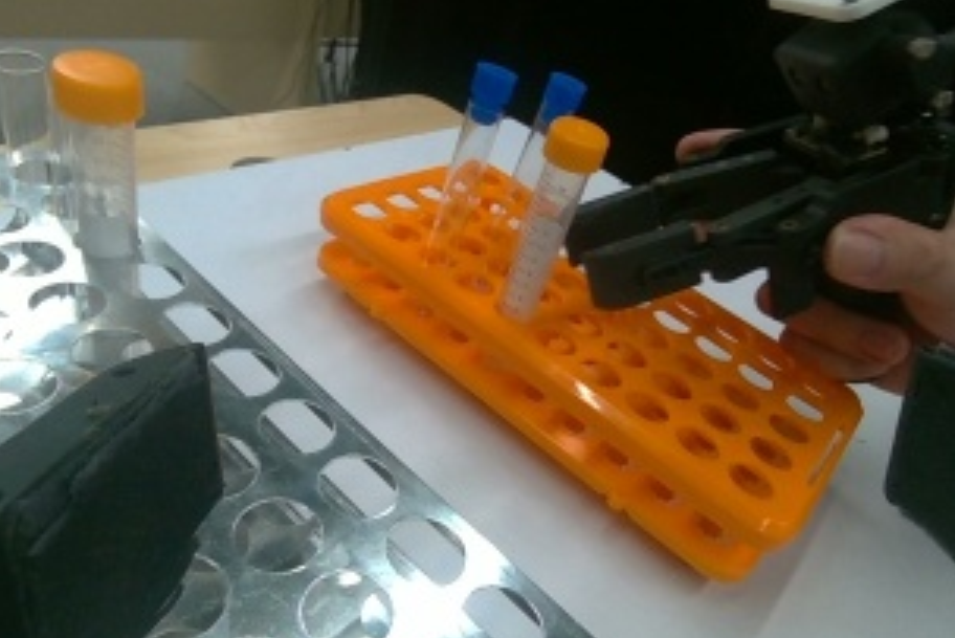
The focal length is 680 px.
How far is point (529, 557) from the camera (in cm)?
25.3
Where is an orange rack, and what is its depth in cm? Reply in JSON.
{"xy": [689, 422], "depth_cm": 25.9}
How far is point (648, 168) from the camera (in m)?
1.183
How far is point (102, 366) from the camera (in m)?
0.169
